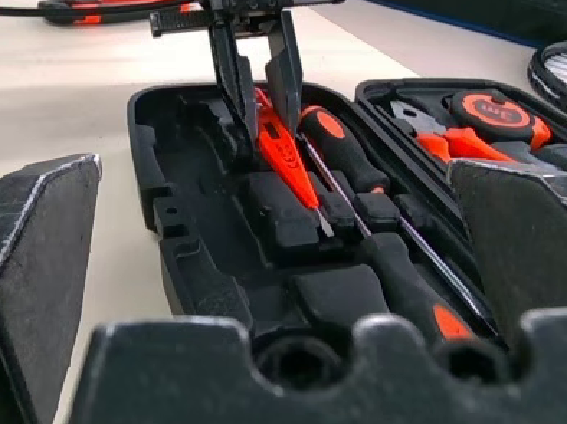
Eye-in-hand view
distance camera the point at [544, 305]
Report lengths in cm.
Roughly 8 centimeters
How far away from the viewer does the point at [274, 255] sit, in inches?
Roughly 10 inches
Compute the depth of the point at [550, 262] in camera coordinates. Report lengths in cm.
Roughly 8 centimeters
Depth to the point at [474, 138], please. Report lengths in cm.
Roughly 33 centimeters
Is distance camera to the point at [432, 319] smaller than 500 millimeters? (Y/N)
Y
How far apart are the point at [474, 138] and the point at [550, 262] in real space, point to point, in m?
Roughly 0.27 meters
